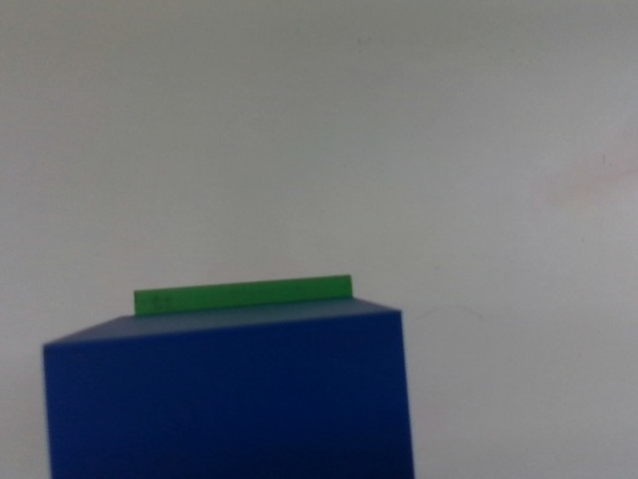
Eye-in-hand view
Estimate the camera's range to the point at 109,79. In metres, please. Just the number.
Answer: 0.237
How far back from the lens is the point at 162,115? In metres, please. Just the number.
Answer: 0.235
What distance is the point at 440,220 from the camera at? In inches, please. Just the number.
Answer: 8.9
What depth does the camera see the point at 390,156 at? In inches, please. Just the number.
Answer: 8.9
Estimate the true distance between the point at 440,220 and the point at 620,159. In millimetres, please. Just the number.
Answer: 70
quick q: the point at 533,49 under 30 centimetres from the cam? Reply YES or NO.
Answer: YES.
